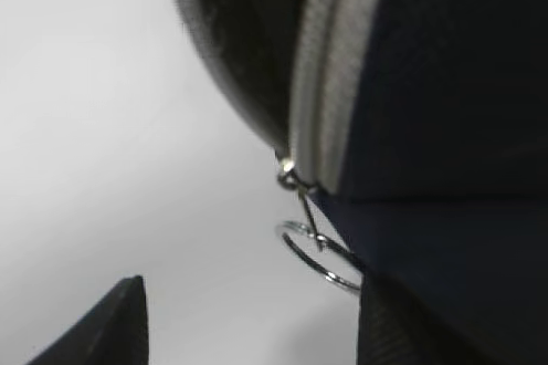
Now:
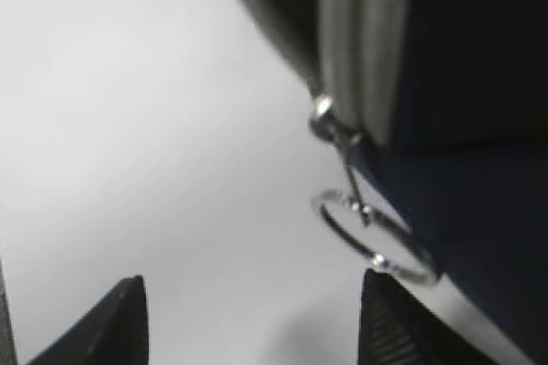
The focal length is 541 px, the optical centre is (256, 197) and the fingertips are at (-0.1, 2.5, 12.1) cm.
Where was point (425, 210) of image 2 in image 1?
[370, 242]
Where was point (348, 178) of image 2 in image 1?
[306, 215]
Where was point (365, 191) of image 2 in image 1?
[319, 225]
